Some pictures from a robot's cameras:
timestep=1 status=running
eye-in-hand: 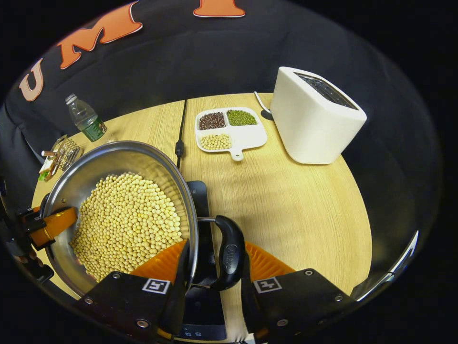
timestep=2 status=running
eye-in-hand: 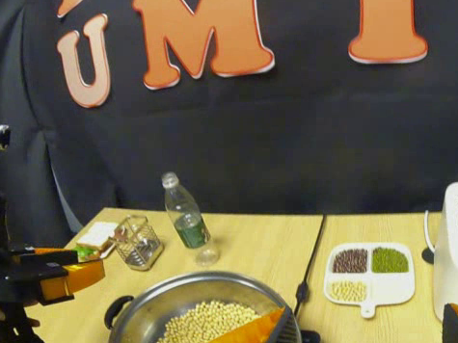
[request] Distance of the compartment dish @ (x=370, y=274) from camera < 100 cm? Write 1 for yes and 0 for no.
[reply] 1
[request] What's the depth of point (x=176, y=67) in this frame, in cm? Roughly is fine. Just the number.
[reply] 59
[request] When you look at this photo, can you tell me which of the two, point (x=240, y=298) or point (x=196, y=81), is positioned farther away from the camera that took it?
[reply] point (x=196, y=81)
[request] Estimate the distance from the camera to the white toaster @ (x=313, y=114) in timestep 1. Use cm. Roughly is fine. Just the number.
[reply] 17
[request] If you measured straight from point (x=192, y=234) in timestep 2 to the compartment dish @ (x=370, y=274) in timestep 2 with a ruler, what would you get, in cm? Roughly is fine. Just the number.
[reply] 29
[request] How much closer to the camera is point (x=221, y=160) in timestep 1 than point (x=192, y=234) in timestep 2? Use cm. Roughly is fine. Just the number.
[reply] 24
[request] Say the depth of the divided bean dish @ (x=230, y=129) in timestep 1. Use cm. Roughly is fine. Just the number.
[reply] 28
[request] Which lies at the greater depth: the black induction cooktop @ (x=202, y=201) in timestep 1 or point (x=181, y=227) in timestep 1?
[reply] black induction cooktop @ (x=202, y=201) in timestep 1
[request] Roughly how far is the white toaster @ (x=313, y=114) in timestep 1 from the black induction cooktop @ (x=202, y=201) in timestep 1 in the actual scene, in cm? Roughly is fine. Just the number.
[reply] 21
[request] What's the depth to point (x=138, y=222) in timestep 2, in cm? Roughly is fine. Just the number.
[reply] 59
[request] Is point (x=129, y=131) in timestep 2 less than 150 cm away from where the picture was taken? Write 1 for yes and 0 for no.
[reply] 1
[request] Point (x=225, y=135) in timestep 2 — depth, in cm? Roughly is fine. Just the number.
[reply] 62
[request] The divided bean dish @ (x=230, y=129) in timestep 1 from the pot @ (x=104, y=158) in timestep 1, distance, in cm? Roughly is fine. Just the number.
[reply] 23
